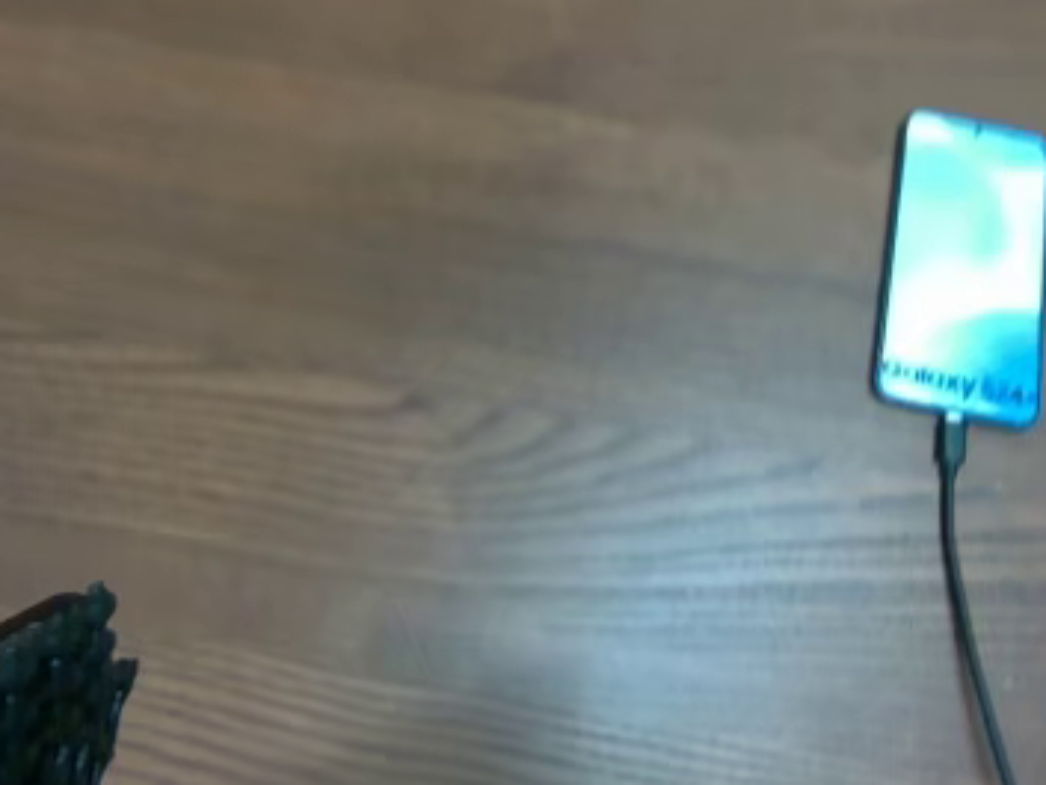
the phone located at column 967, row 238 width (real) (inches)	3.0
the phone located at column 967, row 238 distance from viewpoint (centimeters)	46.6
